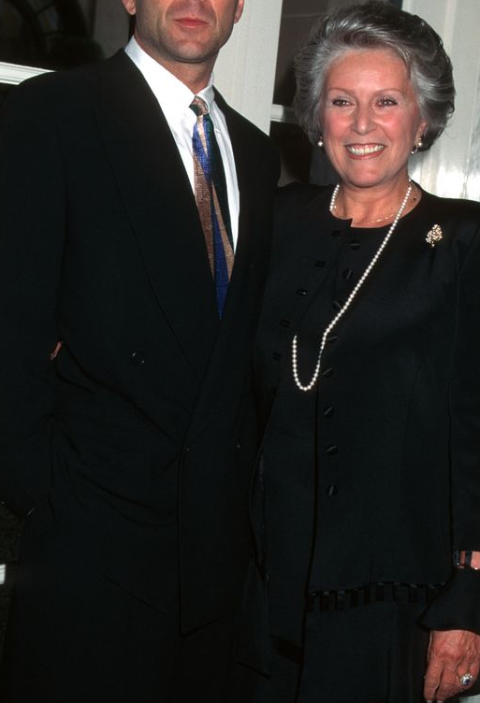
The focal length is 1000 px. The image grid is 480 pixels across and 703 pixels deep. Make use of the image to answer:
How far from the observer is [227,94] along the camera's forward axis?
2291mm

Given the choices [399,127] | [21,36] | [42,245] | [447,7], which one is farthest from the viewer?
[447,7]

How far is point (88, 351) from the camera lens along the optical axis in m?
1.61

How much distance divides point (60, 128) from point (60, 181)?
87mm

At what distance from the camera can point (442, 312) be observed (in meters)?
1.78

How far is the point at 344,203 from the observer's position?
197 centimetres

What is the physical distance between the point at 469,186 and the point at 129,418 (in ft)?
5.05

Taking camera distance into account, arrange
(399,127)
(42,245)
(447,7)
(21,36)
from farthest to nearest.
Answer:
(447,7)
(21,36)
(399,127)
(42,245)

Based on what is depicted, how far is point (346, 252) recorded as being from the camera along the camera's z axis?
6.17ft

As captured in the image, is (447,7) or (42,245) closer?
(42,245)

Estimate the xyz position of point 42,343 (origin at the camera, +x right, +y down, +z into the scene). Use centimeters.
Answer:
(-31, -1, 160)

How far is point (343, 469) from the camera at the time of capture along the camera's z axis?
5.75 feet

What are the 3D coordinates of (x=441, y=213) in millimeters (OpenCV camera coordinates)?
(377, -259, 1873)

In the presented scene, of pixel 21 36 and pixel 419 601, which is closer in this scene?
pixel 419 601

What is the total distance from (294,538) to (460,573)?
299 millimetres

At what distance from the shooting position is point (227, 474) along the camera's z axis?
171cm

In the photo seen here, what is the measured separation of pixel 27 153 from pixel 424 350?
0.76m

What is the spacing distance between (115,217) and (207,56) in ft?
1.09

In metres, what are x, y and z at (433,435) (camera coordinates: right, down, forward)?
(0.34, 0.15, 1.79)

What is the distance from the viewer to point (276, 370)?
71.3 inches

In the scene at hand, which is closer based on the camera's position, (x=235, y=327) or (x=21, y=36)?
(x=235, y=327)

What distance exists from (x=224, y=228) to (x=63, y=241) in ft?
0.98

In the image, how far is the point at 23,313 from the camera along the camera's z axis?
5.14 ft
